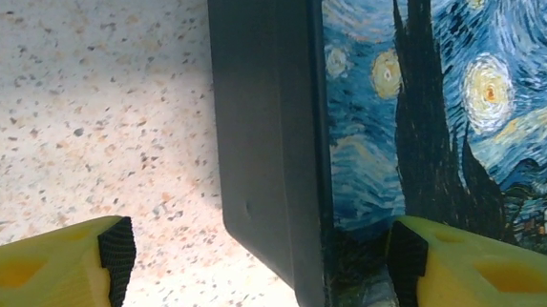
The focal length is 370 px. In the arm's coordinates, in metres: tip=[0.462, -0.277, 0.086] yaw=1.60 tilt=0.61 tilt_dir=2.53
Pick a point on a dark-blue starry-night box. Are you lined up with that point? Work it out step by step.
Dark-blue starry-night box: pixel (383, 8)
Going straight down, the gripper lands at: (193, 179)
Offset right in the picture: about 0.027 m
Offset up in the picture: about 0.056 m
Picture right, in the arm's axes = (cos(yaw), sin(yaw)) = (cos(1.60), sin(1.60)) = (-0.029, 1.000)
Picture up, in the arm's axes = (-sin(yaw), cos(yaw)) = (-1.000, -0.029)
Move = offset right * picture right + offset up * picture up = 0.027 * (-0.029, 1.000) + 0.056 * (-1.000, -0.029) = (-0.057, 0.025) m
Target = tip + move = (0.462, -0.277) + (-0.057, 0.025) = (0.405, -0.252) m
Distance to move = sqrt((-0.057)^2 + 0.025^2) = 0.062 m
Lined up (within 0.02 m)? 0.062 >= 0.02, so no
